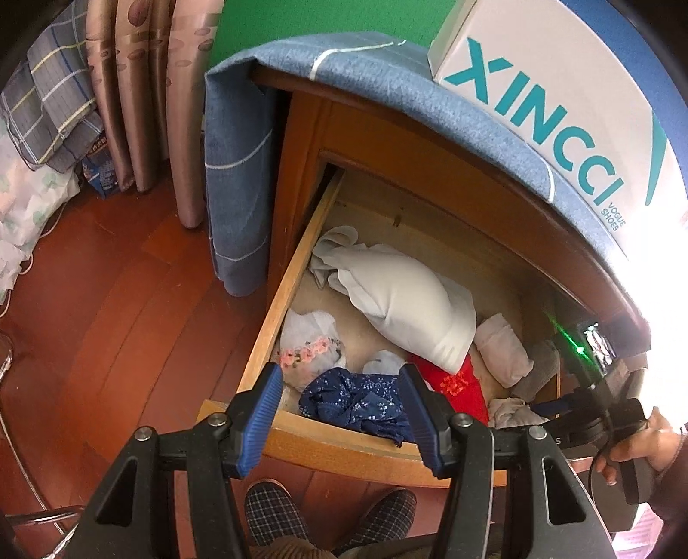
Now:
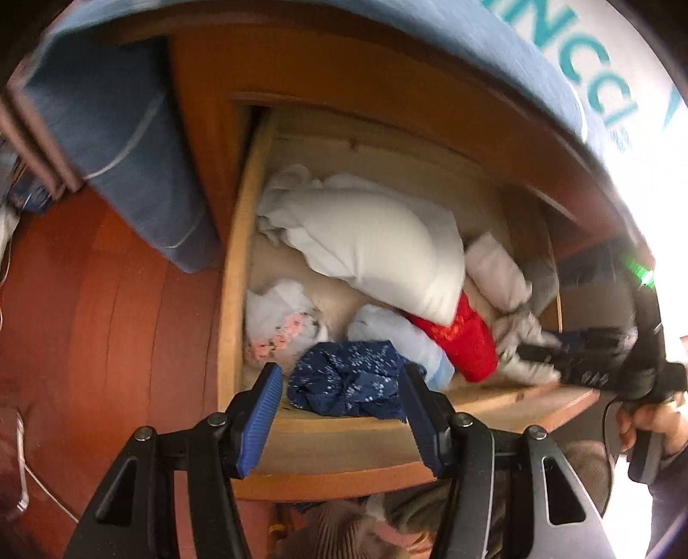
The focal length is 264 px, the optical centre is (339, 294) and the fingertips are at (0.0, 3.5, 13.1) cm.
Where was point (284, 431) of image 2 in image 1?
[284, 431]
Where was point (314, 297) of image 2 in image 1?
[341, 336]
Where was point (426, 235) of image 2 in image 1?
[445, 299]
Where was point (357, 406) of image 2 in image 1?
[360, 422]
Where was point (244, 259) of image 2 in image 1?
[294, 282]
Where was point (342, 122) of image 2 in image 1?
[392, 200]
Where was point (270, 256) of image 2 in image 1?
[313, 294]
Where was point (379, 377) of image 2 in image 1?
[385, 400]
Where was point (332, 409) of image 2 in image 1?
[337, 419]
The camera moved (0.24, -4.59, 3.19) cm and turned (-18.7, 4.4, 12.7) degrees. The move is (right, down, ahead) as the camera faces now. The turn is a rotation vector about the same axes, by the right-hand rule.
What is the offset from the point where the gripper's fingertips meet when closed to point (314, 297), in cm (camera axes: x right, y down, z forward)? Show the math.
In image 1: (341, 336)
Lens distortion: small
Without the rotation = (341, 336) rotated by (18.7, -4.4, -12.7) degrees = (320, 251)
Disparity in y = 251 - 297 = -46 px
Pixels from centre = 251 - 294 = -43 px
Depth = (focal length · move down - pixels from centre · move ahead) / disparity = (264 · (-4.59) - (-43) · 3.19) / (-46) = (-1211.76 - (-137.17)) / (-46) = -1074.59 / (-46) = 23.4 cm
Right of the camera = (x - centre x) · depth / focal length = (314 - 339) · 23.4 / 264 = -2.2 cm
Down from the camera = (y - centre y) · depth / focal length = (297 - 294) · 23.4 / 264 = 0.3 cm
From the fingertips = (right, down, depth) - fingertips = (-2.2, 0.3, 23.4) - (0.0, 3.5, 13.1) = (-2.2, -3.2, 10.3) cm
If I closed now, would that point be between the fingertips? no
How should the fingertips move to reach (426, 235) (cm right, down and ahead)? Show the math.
In image 1: (445, 299)
Lens distortion: small
Without the rotation = (445, 299) rotated by (18.7, -4.4, -12.7) degrees = (417, 189)
Disparity in y = 189 - 235 = -46 px
Pixels from centre = 189 - 294 = -105 px
Depth = (focal length · move down - pixels from centre · move ahead) / disparity = (264 · (-4.59) - (-105) · 3.19) / (-46) = (-1211.76 - (-334.95)) / (-46) = -876.81 / (-46) = 19.1 cm
Right of the camera ≈ 6.6 cm
Down from the camera ≈ -4.5 cm
From the fingertips = (right, down, depth) - fingertips = (6.6, -4.5, 19.1) - (0.0, 3.5, 13.1) = (6.6, -8.0, 6.0) cm
If I closed now, would that point be between the fingertips? no
